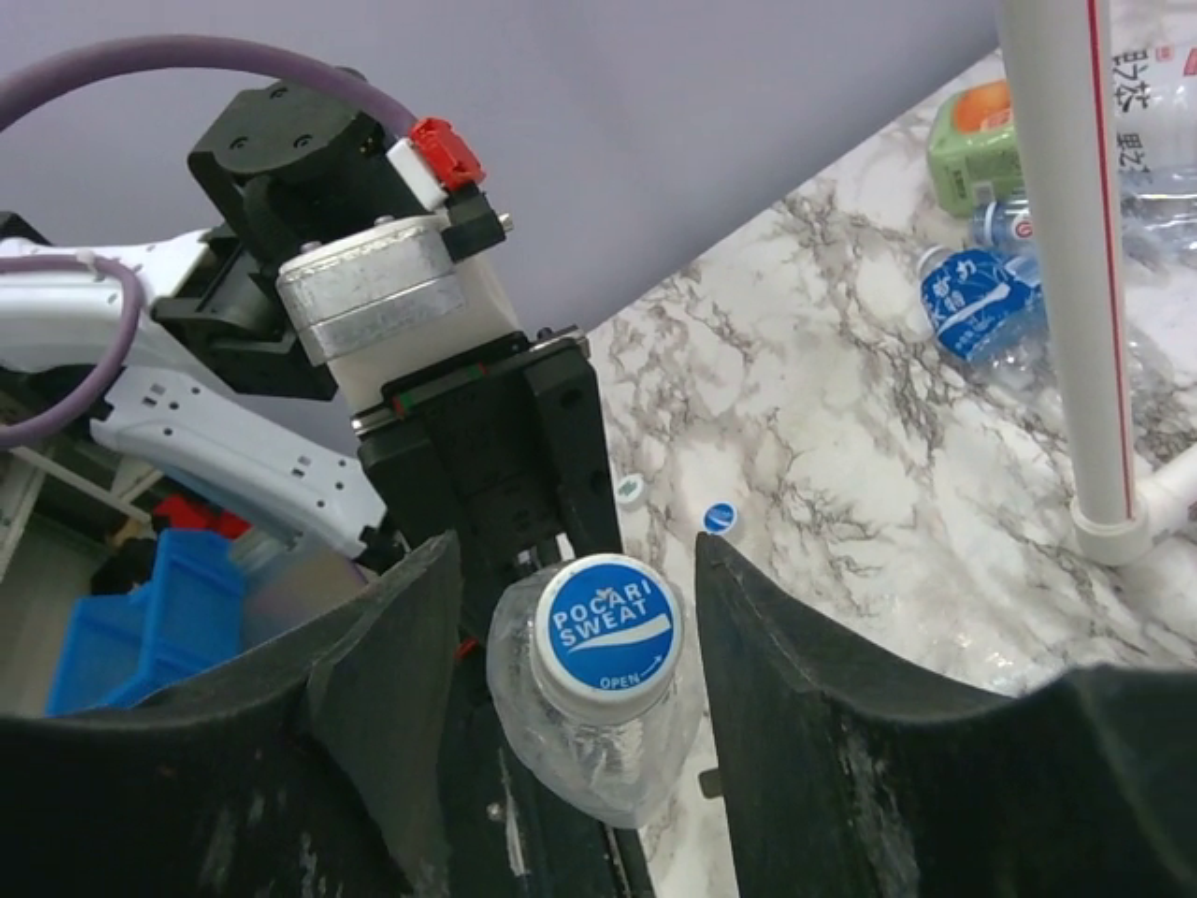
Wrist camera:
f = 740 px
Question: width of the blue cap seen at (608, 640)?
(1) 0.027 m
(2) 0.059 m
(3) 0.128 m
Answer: (1)

